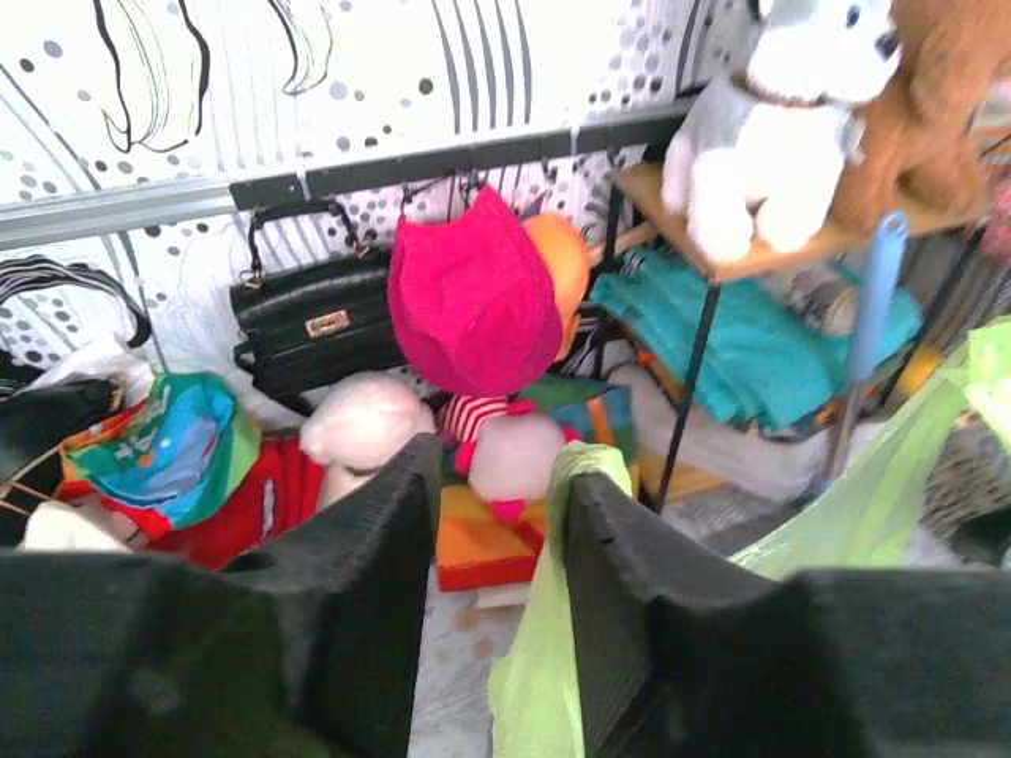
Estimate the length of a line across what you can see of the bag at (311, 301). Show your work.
Real size ≈ 20.4 cm
Endpoints: (297, 202), (323, 385)
Size in pixels = √((323 - 297)² + (385 - 202)²) = 185 px
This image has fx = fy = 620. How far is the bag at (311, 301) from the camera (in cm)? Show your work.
Distance from the camera = focal length × real size / size in pixels = 620 × 20.4 / 185 = 68.4 cm
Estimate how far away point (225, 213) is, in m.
0.591
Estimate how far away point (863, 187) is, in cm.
51.7
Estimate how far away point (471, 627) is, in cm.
67.9
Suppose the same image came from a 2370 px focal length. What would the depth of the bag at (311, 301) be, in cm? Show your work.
Distance from the camera = focal length × real size / size in pixels = 2370 × 20.4 / 185 = 261.3 cm
